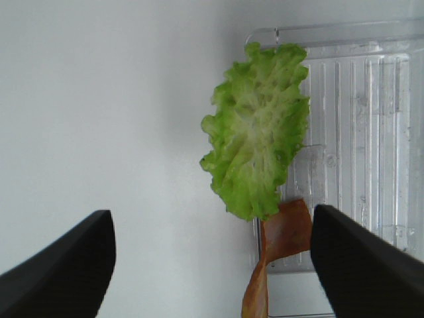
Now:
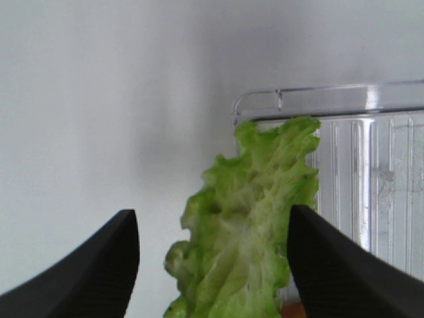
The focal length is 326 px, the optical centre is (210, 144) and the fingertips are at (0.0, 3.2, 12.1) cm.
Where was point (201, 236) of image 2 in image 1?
[223, 115]
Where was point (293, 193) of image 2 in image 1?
[289, 113]
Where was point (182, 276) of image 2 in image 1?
[211, 134]
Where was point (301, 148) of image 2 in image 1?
[294, 73]
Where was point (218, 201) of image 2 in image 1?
[233, 95]
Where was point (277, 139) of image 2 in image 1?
[274, 59]
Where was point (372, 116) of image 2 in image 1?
[351, 56]
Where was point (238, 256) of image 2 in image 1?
[247, 138]
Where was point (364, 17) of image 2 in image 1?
out of view
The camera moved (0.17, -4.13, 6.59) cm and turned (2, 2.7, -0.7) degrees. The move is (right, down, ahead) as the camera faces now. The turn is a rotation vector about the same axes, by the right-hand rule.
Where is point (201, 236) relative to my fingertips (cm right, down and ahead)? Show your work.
Match in image 1: (223, 115)
Lens distortion: small
Corrected for the turn = (223, 115) rotated by (-2, -2.7, 0.7) degrees = (208, 127)
Parallax in y = 127 − 236 = -109 px
Pixels from centre = 127 − 144 = -17 px
Depth = (focal length × move down − pixels from centre × move ahead) ÷ parallax = (326 × (-4.13) − (-17) × 6.59) ÷ (-109) = (-1346.38 − (-112.03)) ÷ (-109) = -1234.35 ÷ (-109) = 11.3 cm
Right of the camera = (x − centre x) × depth ÷ focal length = (201 − 210) × 11.3 ÷ 326 = -0.3 cm
Down from the camera = (y − centre y) × depth ÷ focal length = (236 − 144) × 11.3 ÷ 326 = 3.2 cm
From the fingertips = (right, down, depth) − fingertips = (-0.3, 3.2, 11.3) − (0.0, 3.2, 12.1) = (-0.3, 0.0, -0.8) cm
Between the fingers? yes
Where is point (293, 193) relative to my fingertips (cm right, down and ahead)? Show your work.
Match in image 1: (289, 113)
Lens distortion: small
Corrected for the turn = (289, 113) rotated by (-2, -2.7, 0.7) degrees = (273, 126)
Parallax in y = 126 − 193 = -67 px
Pixels from centre = 126 − 144 = -18 px
Depth = (focal length × move down − pixels from centre × move ahead) ÷ parallax = (326 × (-4.13) − (-18) × 6.59) ÷ (-67) = (-1346.38 − (-118.62)) ÷ (-67) = -1227.76 ÷ (-67) = 18.3 cm
Right of the camera = (x − centre x) × depth ÷ focal length = (293 − 210) × 18.3 ÷ 326 = 4.7 cm
Down from the camera = (y − centre y) × depth ÷ focal length = (193 − 144) × 18.3 ÷ 326 = 2.8 cm
From the fingertips = (right, down, depth) − fingertips = (4.7, 2.8, 18.3) − (0.0, 3.2, 12.1) = (4.7, -0.4, 6.2) cm
Between the fingers? no
